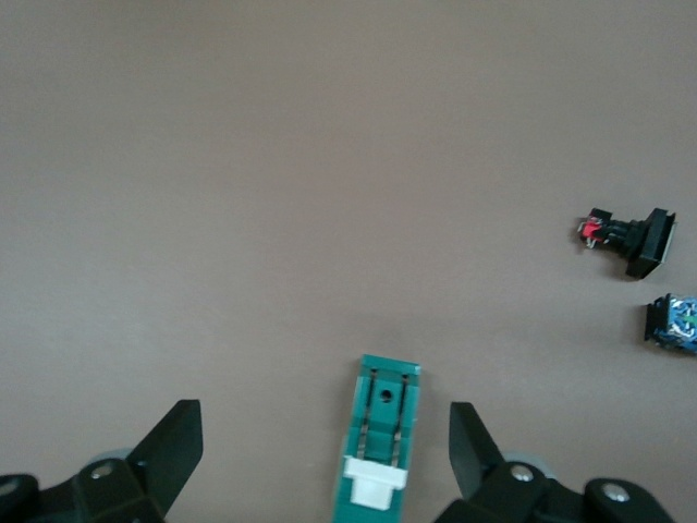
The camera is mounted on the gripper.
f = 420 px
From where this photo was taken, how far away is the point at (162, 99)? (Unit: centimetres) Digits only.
44.0
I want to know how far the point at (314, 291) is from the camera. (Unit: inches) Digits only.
14.2
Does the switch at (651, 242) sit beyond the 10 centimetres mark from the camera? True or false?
true
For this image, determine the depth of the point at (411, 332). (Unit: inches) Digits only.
13.6
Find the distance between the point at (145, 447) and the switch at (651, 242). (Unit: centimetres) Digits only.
37.3
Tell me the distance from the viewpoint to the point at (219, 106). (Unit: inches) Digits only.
17.1
